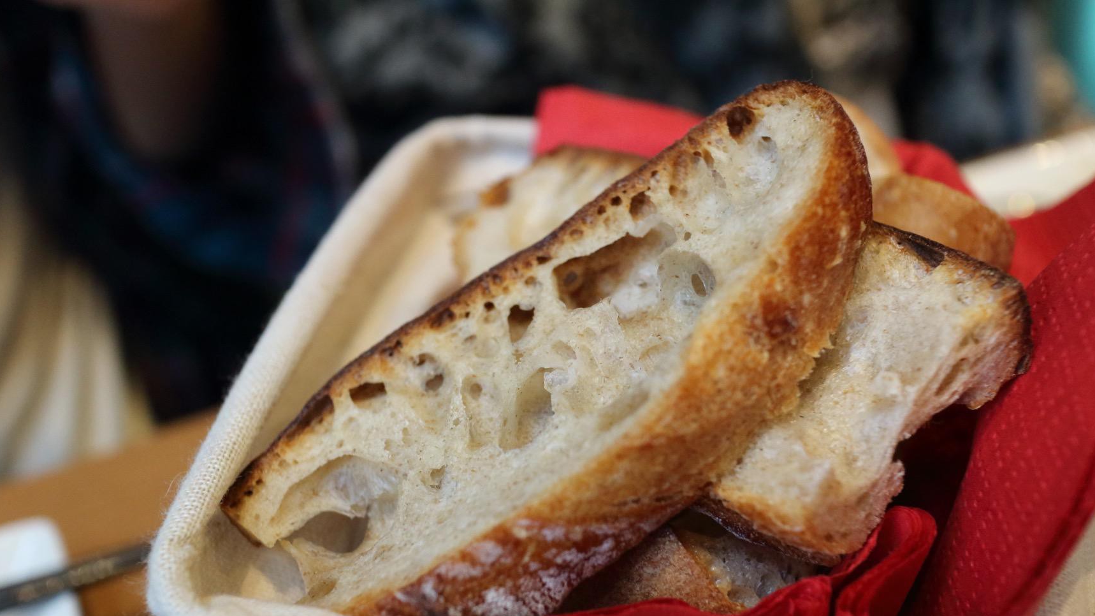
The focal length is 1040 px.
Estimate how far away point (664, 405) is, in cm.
15.6
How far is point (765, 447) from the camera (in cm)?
16.8
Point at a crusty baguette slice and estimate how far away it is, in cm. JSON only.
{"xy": [575, 381], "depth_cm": 17.6}
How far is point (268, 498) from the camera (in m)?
0.179
